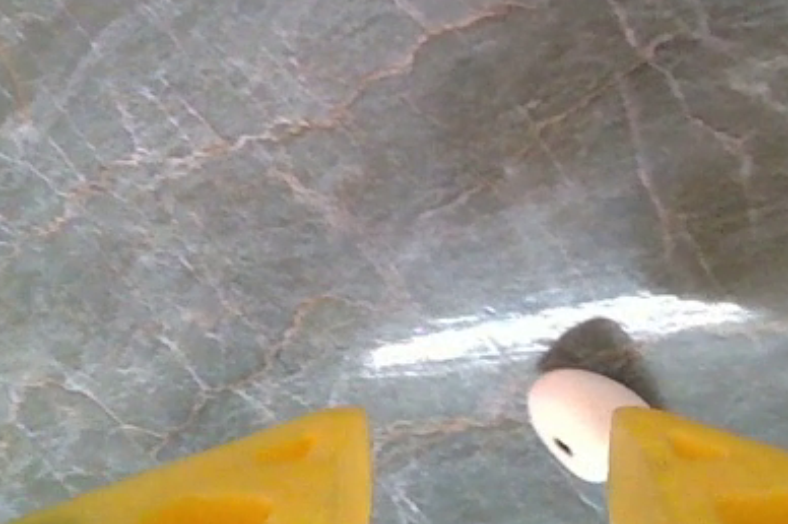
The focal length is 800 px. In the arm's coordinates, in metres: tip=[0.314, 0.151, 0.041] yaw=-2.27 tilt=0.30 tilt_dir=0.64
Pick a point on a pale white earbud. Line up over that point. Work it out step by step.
Pale white earbud: pixel (571, 401)
Spot straight below the gripper: (540, 325)
Offset right in the image ≈ 0.006 m
Offset up in the image ≈ -0.008 m
Image right, in the arm's axes = (cos(yaw), sin(yaw)) = (cos(-2.27), sin(-2.27)) = (-0.644, -0.765)
Image up, in the arm's axes = (-sin(yaw), cos(yaw)) = (0.765, -0.644)
Move = offset right × image right + offset up × image up = 0.006 × (-0.644, -0.765) + (-0.008) × (0.765, -0.644) = (-0.010, 0.001) m
Target = tip + move = (0.314, 0.151) + (-0.010, 0.001) = (0.304, 0.152) m
Distance to move = √((-0.010)² + 0.001²) = 0.010 m
Already lined up (within 0.02 m)? 0.010 < 0.02, so yes
